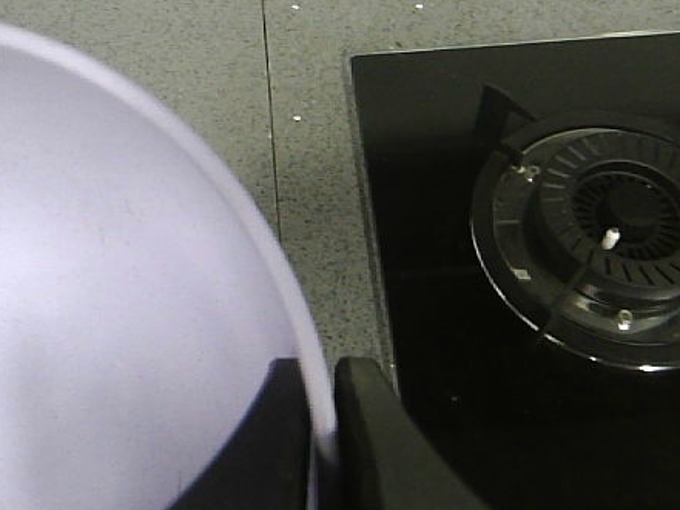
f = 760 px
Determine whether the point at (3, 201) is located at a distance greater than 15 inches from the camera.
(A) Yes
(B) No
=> (B)
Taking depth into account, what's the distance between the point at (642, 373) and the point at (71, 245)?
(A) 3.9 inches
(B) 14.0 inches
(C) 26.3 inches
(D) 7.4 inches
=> (B)
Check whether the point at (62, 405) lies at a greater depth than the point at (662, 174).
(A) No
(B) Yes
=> (A)
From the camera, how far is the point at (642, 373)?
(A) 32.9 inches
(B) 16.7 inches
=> (B)
